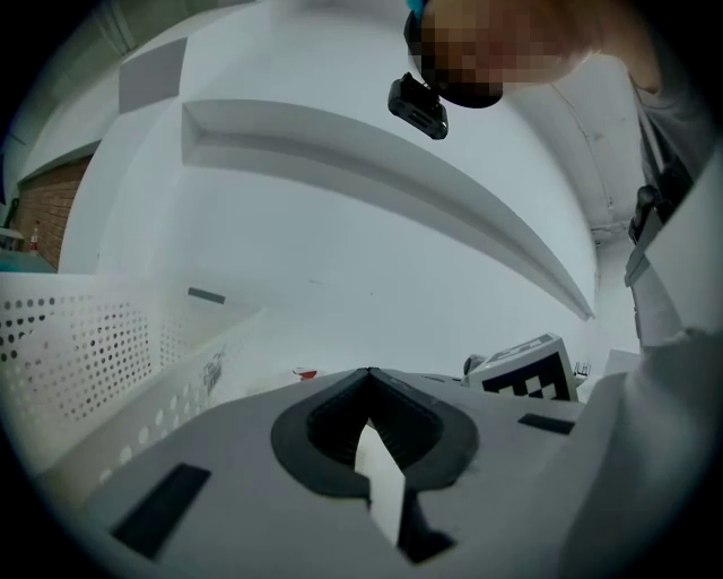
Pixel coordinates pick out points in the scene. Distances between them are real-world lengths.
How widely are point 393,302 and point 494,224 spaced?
615mm

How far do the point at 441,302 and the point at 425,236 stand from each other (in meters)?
0.244

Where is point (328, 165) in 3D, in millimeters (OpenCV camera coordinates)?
(-115, -386, 473)

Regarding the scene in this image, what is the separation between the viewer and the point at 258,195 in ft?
1.385

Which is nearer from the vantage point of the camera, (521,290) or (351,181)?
(351,181)

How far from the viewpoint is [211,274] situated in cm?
39.3

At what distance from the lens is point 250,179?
412 millimetres

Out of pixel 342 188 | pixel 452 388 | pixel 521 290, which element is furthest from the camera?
pixel 521 290

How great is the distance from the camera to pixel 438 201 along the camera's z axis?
1.924ft

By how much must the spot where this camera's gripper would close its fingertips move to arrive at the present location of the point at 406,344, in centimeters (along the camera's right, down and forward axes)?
(13.5, 14.6, 44.6)

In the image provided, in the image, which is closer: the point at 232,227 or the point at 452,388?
the point at 452,388

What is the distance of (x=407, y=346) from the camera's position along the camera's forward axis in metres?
0.558

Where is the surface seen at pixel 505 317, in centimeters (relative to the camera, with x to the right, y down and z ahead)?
(71.8, 15.9, 71.4)

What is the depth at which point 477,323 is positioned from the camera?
0.649m

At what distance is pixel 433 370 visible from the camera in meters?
0.591

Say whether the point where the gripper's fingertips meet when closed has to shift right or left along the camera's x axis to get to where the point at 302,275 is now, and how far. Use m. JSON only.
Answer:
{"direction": "left", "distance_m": 0.183}

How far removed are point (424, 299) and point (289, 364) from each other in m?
0.483

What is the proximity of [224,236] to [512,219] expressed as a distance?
3.448 feet

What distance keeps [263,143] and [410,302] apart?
730 millimetres

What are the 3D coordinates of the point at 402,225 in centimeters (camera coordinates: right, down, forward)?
(12.9, -20.3, 54.5)

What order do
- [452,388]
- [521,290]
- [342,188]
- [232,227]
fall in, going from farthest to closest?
[521,290]
[342,188]
[232,227]
[452,388]

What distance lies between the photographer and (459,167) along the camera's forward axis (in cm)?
42.4

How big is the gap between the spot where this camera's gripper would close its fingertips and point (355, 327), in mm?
407

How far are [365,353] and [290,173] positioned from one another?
0.610m

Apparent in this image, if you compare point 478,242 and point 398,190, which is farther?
point 478,242

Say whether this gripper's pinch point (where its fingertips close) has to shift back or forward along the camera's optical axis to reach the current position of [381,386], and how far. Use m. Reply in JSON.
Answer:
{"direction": "back", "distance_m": 0.020}

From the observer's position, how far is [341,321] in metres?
0.497
